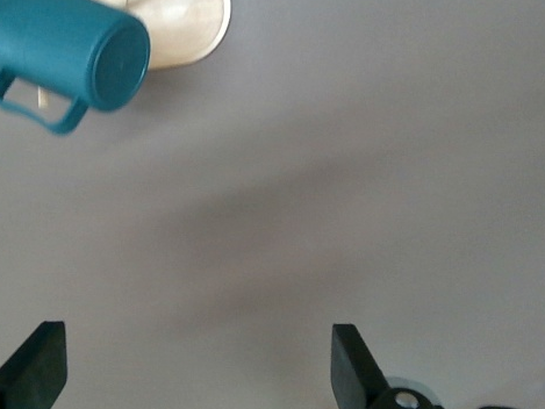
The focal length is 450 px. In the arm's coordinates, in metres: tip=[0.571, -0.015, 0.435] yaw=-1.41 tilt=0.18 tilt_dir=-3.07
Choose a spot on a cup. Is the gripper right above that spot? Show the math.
Cup: pixel (81, 49)
Where the gripper would land: (225, 121)
Offset right in the picture ≈ -0.093 m
Offset up in the picture ≈ 0.099 m
Picture right, in the arm's axes = (cos(yaw), sin(yaw)) = (cos(-1.41), sin(-1.41)) = (0.160, -0.987)
Picture up, in the arm's axes = (-sin(yaw), cos(yaw)) = (0.987, 0.160)
Move = offset right × picture right + offset up × picture up = -0.093 × (0.160, -0.987) + 0.099 × (0.987, 0.160) = (0.083, 0.108) m
Target = tip + move = (0.571, -0.015) + (0.083, 0.108) = (0.654, 0.093) m
Length of the move = √(0.083² + 0.108²) = 0.136 m
Lined up (within 0.02 m)? 0.136 ≥ 0.02, so no
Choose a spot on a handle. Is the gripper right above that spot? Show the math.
Handle: pixel (5, 78)
Where the gripper would land: (225, 121)
Offset right in the picture ≈ -0.167 m
Offset up in the picture ≈ 0.079 m
Picture right, in the arm's axes = (cos(yaw), sin(yaw)) = (cos(-1.41), sin(-1.41)) = (0.160, -0.987)
Picture up, in the arm's axes = (-sin(yaw), cos(yaw)) = (0.987, 0.160)
Move = offset right × picture right + offset up × picture up = -0.167 × (0.160, -0.987) + 0.079 × (0.987, 0.160) = (0.051, 0.177) m
Target = tip + move = (0.571, -0.015) + (0.051, 0.177) = (0.622, 0.162) m
Length of the move = √(0.051² + 0.177²) = 0.184 m
Lined up (within 0.02 m)? 0.184 ≥ 0.02, so no
